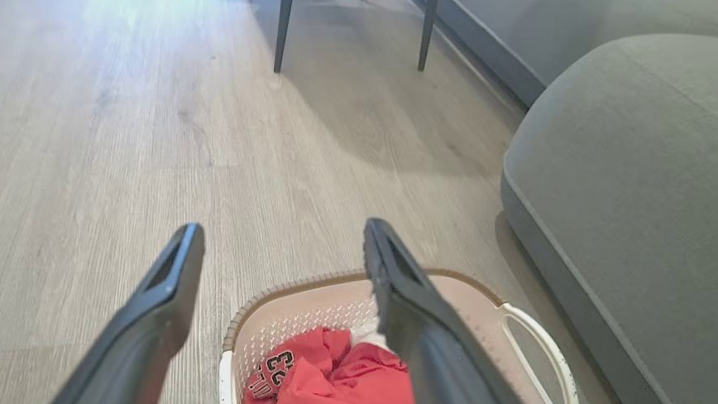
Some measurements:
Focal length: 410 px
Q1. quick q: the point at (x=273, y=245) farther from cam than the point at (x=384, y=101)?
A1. No

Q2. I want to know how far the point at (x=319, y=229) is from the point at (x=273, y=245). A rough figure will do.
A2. 84 millimeters

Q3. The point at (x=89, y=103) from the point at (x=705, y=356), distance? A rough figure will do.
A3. 1006 millimeters

